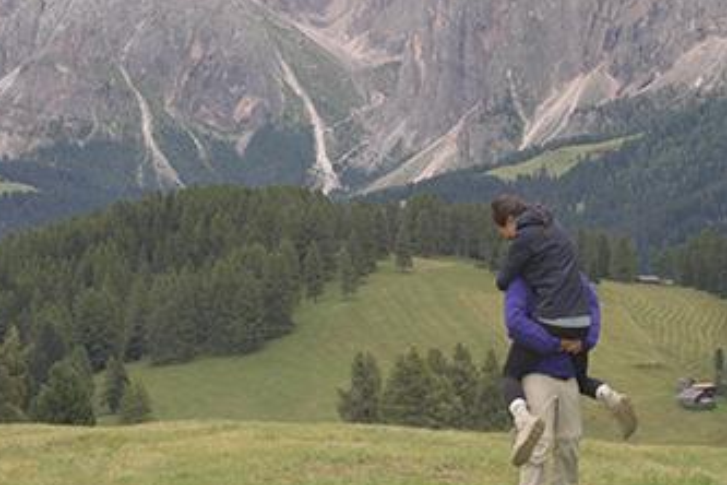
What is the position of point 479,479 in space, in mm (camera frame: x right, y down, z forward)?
(3094, 6285, 33539)

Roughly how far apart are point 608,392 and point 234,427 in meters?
31.4

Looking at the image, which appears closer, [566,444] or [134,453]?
[566,444]

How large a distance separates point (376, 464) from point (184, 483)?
635 cm

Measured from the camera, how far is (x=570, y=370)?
21532 millimetres

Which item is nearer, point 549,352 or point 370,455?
point 549,352

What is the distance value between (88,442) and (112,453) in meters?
4.17

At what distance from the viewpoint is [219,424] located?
51.5m

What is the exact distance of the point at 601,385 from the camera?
21631 mm

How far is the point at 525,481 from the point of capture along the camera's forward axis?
2143 cm

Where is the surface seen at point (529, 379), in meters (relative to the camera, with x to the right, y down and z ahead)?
(2.85, 2.34, 21.49)

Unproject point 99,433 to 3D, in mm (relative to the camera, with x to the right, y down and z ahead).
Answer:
(-9760, 7061, 47550)

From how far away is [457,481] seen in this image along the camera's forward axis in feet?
108

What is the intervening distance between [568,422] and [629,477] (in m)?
13.1

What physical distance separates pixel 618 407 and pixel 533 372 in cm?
160

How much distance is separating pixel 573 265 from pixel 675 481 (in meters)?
14.4

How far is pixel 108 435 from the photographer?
46896 mm

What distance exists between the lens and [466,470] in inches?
1390

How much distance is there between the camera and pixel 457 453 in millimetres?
39309

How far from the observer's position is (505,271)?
69.2 ft
